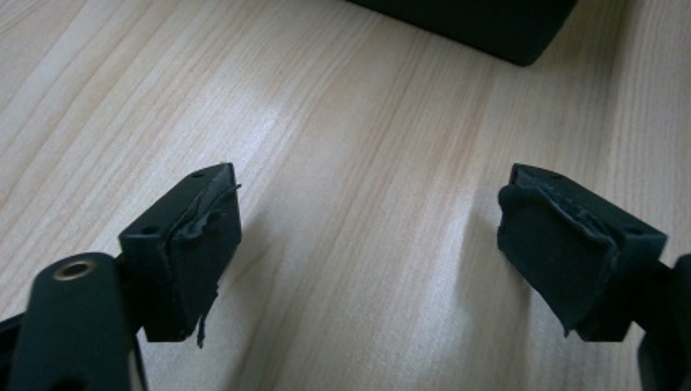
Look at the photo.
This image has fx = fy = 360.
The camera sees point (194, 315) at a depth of seven centimetres.
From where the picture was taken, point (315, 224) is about ten centimetres away.
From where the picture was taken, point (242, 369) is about nine centimetres away.
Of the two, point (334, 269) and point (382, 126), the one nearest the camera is point (334, 269).
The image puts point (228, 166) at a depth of nine centimetres.
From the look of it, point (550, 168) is eleven centimetres from the camera.
